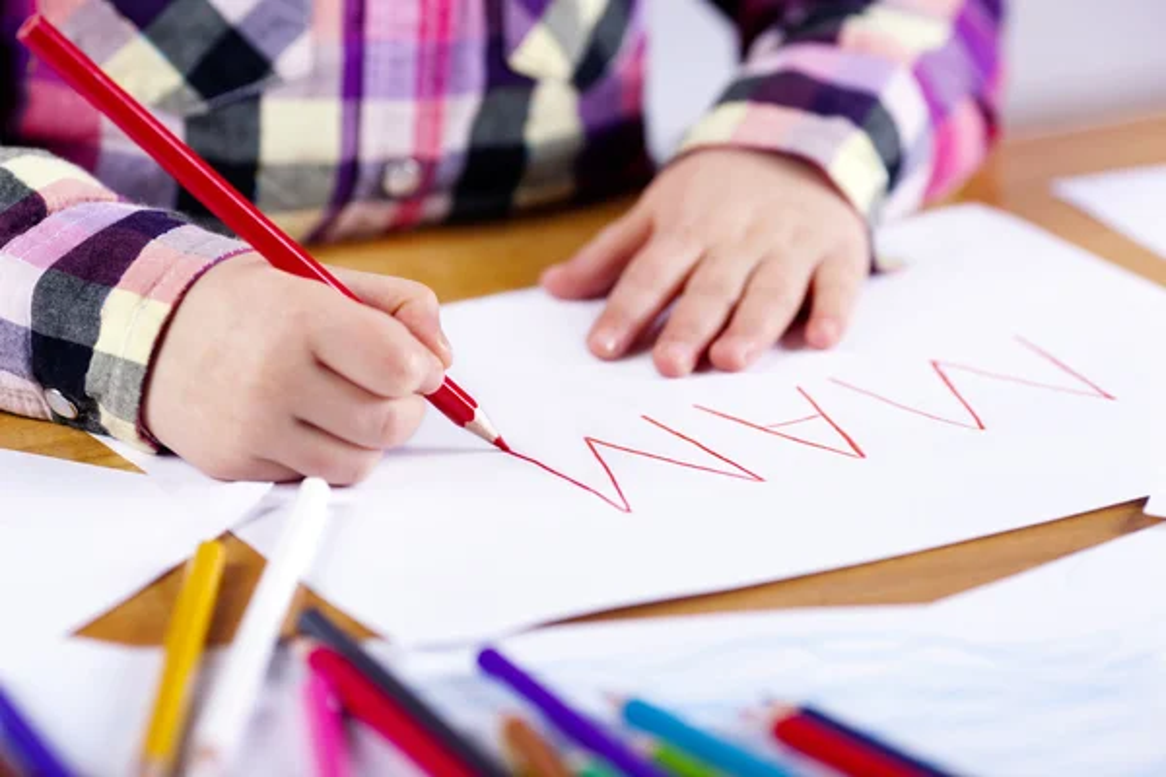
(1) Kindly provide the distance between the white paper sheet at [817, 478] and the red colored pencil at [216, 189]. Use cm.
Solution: 16.8 cm or so.
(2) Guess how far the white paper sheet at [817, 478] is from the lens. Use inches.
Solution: Around 18.6 in.
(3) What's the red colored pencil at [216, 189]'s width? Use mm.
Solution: Looks like 8 mm.
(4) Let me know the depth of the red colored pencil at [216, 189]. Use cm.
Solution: That's 46.4 cm.
